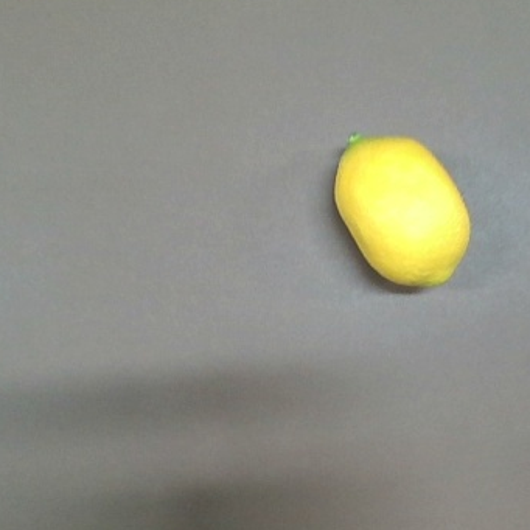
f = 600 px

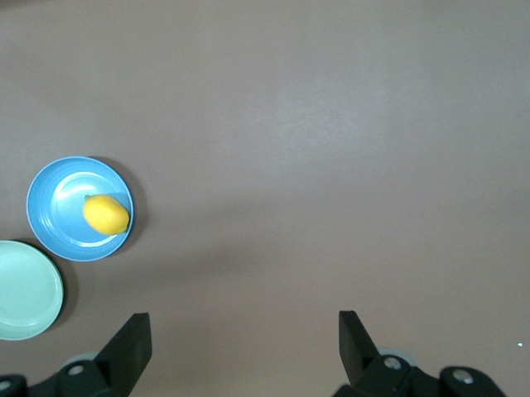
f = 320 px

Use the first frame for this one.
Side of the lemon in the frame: right.
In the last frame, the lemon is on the left.
